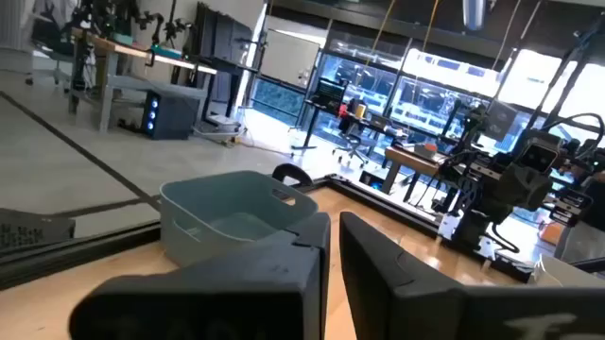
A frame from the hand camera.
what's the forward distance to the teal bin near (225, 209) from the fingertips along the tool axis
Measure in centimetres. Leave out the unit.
34.2
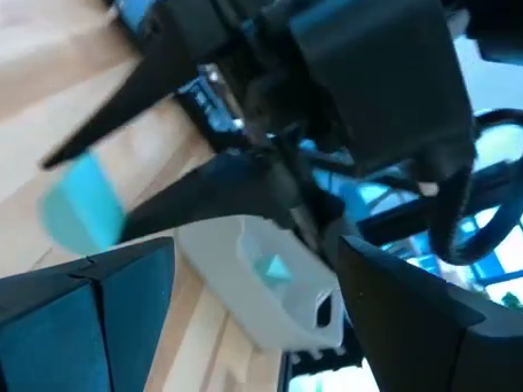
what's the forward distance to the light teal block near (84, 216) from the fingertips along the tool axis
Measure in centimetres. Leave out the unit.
3.4
